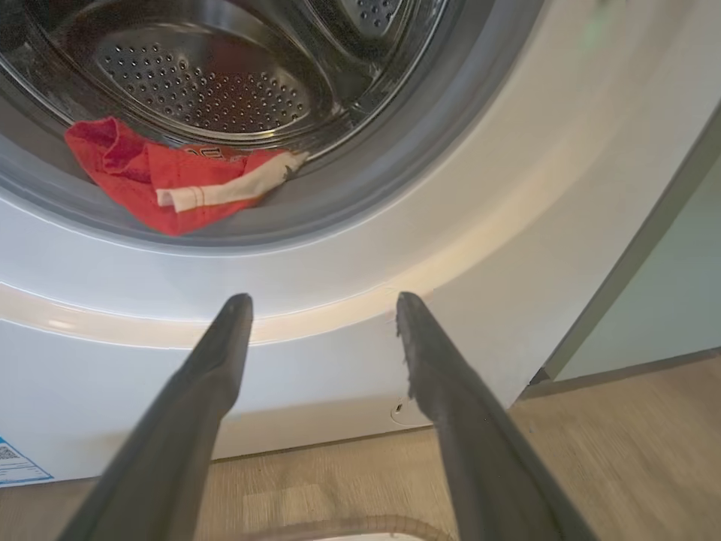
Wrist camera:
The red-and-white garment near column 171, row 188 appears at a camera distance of 8.6 in.
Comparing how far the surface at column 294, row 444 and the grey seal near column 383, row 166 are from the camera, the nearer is the grey seal near column 383, row 166.
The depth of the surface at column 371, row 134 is 9.2 in.
